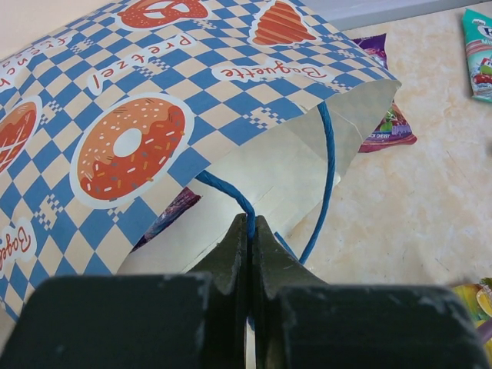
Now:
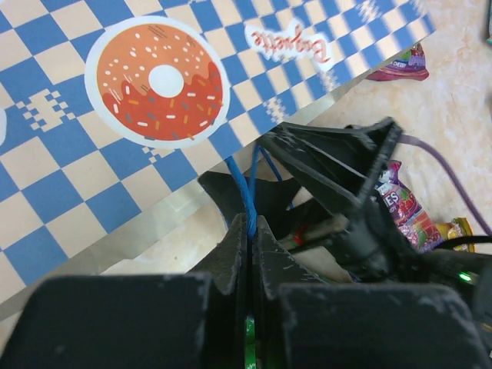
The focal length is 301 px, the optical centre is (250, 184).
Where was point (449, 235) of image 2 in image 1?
[478, 298]
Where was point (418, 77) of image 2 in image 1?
[407, 142]
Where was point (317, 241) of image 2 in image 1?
hidden
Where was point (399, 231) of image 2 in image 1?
hidden
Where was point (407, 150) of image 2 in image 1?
[409, 212]
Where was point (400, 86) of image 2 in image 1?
[391, 153]
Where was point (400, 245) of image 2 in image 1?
hidden
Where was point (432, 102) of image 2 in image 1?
[428, 162]
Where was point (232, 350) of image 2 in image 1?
on the gripper
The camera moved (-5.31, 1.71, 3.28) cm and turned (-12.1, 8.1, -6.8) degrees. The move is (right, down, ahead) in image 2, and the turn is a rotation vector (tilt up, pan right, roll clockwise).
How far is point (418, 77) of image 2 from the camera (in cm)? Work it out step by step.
Same point in image 1: (407, 142)
Lens distortion: small
Corrected for the turn = (407, 142) rotated by (12.1, -8.1, 6.8) degrees = (369, 96)
Parallax in x = 369 - 418 = -49 px
Pixels from centre = 369 - 250 = 119 px
Depth = (focal length * move right - pixels from centre * move ahead) / parallax = (301 * (-5.31) - 119 * 3.28) / (-49) = (-1598.31 - 390.32) / (-49) = -1988.63 / (-49) = 40.6 cm
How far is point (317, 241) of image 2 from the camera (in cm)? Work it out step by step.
Same point in image 1: hidden, so can't triangulate
Depth: about 21.7 cm
